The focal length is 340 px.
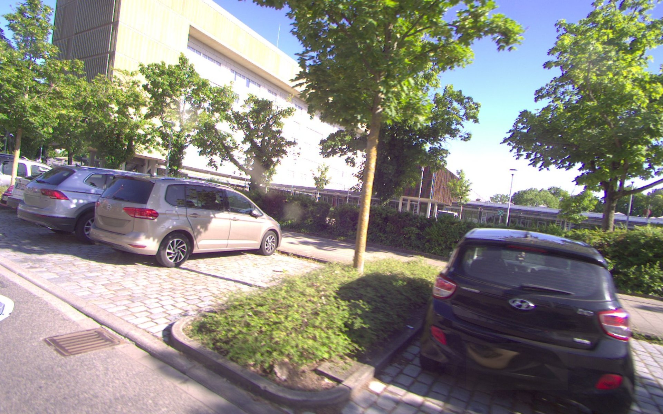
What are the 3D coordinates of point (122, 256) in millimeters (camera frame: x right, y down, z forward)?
(-4182, 759, 6756)

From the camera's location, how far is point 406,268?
645 centimetres

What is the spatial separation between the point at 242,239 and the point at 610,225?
11.1 metres

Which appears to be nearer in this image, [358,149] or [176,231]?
[176,231]

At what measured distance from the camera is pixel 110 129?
75.6ft

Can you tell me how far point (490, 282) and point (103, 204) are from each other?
21.0 feet

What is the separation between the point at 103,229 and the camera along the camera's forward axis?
611 centimetres

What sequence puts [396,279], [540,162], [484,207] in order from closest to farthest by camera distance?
[396,279]
[540,162]
[484,207]

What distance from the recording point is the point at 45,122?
11.4 metres

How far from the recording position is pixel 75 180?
726 centimetres

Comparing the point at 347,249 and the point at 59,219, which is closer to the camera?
the point at 59,219

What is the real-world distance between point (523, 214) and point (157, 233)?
48.7 m

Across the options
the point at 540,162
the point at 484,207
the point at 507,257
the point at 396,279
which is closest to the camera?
the point at 507,257

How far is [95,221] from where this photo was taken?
20.9 feet

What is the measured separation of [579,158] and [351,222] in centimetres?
796

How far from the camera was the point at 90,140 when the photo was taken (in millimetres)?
25671

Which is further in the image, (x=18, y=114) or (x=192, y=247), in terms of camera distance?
(x=18, y=114)

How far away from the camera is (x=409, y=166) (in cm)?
1352

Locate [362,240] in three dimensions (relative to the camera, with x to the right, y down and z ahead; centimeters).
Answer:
(43, 34, 502)

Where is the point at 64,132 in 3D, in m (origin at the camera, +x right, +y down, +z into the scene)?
(-24.23, -7.31, 30.73)

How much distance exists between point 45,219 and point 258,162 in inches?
449

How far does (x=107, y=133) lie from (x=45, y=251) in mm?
23417

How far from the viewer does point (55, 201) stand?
688 cm
